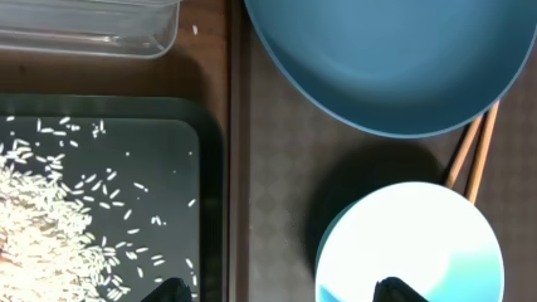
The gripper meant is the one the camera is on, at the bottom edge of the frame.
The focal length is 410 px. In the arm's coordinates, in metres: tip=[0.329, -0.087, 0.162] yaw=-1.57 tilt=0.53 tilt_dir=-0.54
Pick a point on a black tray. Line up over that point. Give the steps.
Black tray: at (157, 134)
Spot straight below the gripper: (200, 205)
Error right in the picture ≈ -0.026 m
Error up in the picture ≈ 0.044 m
Picture right, in the arm's axes = (cos(yaw), sin(yaw)) = (cos(-1.57), sin(-1.57)) = (0.001, -1.000)
Picture up, in the arm's axes = (-sin(yaw), cos(yaw)) = (1.000, 0.001)
Move = error right * picture right + error up * picture up = -0.026 * (0.001, -1.000) + 0.044 * (1.000, 0.001) = (0.044, 0.026) m
New position = tip + move = (0.329, -0.087) + (0.044, 0.026) = (0.373, -0.061) m
Distance to move = sqrt(0.044^2 + 0.026^2) = 0.051 m
Lined up already (within 0.02 m)? 0.051 >= 0.02, so no
